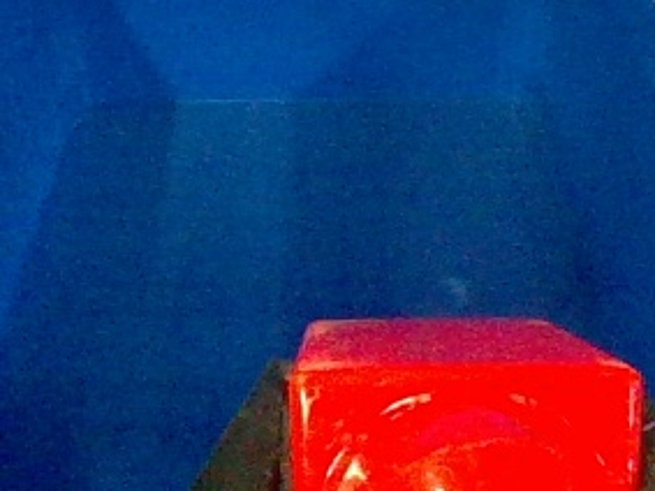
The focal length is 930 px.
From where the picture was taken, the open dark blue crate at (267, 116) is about 23 inches away.
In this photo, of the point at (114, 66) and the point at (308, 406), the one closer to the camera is the point at (308, 406).
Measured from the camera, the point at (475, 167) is 22 inches away.
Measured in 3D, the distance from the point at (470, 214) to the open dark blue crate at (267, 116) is 6 inches.
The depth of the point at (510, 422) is 3 inches.
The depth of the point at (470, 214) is 21 inches.
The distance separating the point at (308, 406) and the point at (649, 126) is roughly 14 inches.
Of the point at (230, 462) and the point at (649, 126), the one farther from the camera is the point at (649, 126).
